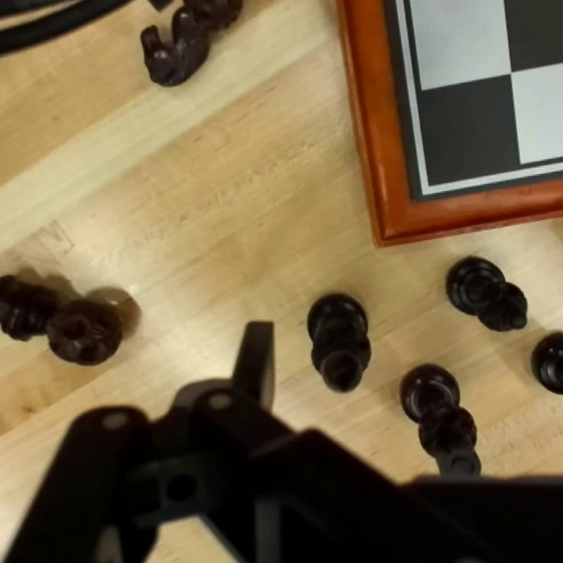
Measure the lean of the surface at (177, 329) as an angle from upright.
roughly 90°
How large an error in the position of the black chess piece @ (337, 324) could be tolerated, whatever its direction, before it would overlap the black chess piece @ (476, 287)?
roughly 41 mm
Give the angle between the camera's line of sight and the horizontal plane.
roughly 77°
